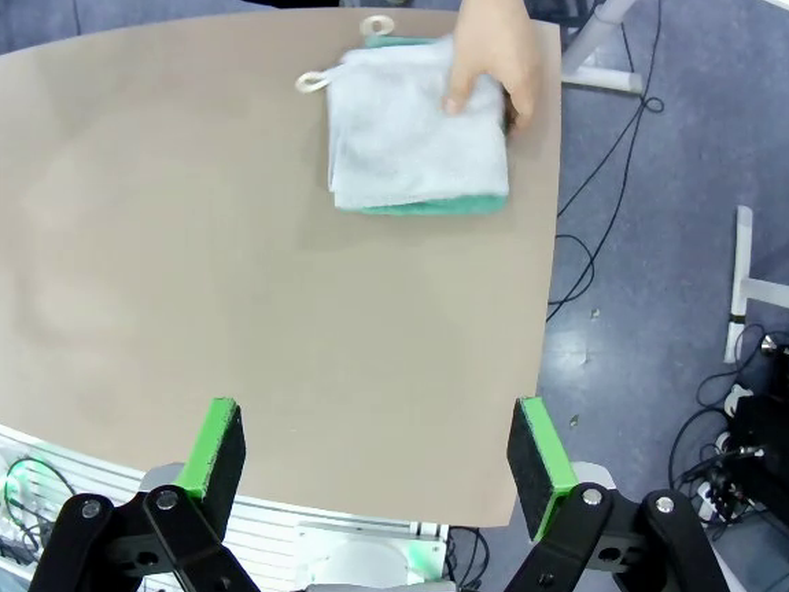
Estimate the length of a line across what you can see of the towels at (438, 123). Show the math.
True span ≈ 17.2 cm
Edge pixels: (329, 129), (503, 121)
Span in pixels = √((503 - 329)² + (129 - 121)²) = 174 px
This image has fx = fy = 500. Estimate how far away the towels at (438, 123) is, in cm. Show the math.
Depth = focal length · true span / span in pixels = 500 · 17.2 / 174 = 49.4 cm
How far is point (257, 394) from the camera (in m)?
0.571
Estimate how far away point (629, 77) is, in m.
1.227
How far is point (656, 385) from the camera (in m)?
1.344
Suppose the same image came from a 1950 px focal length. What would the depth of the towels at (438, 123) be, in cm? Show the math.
Depth = focal length · true span / span in pixels = 1950 · 17.2 / 174 = 192.8 cm
